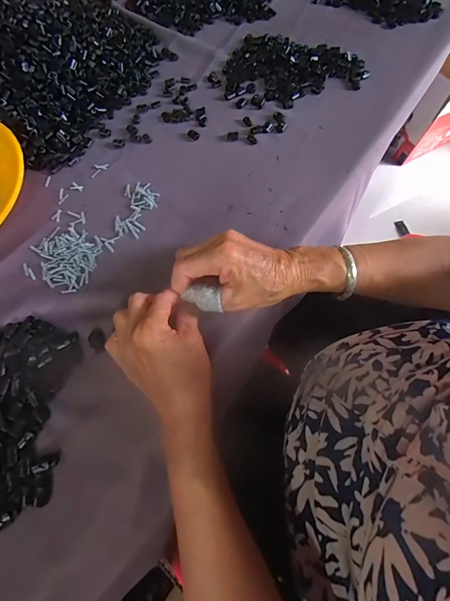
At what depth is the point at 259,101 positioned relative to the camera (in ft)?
1.448

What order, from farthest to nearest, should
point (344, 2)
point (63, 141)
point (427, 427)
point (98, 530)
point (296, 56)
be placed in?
point (344, 2), point (296, 56), point (63, 141), point (98, 530), point (427, 427)

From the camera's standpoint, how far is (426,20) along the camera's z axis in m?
0.501

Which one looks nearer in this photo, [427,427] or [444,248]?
[427,427]

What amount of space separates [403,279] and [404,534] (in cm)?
19.5

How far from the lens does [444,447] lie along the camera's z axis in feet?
0.741

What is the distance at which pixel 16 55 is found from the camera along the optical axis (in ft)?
1.256

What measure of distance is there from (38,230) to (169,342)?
232mm

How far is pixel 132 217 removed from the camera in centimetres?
38.7

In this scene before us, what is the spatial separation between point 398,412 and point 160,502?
21.9cm

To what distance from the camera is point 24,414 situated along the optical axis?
1.045 ft

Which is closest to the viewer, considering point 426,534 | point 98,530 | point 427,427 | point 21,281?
point 426,534

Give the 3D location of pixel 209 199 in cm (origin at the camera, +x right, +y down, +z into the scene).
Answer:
(-2.0, -12.9, 39.8)

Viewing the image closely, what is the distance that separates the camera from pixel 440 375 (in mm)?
287

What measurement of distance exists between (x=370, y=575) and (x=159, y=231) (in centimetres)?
33.5

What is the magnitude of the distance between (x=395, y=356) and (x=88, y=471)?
30.4cm

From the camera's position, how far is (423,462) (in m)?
0.228

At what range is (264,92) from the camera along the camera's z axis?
0.450m

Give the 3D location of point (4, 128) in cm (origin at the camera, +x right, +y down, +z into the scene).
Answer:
(-28.5, -22.3, 38.9)

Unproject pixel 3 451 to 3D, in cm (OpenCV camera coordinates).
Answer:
(-19.4, 12.7, 30.8)

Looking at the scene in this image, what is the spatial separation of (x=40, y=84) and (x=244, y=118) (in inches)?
10.98

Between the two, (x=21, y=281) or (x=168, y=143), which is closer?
(x=21, y=281)
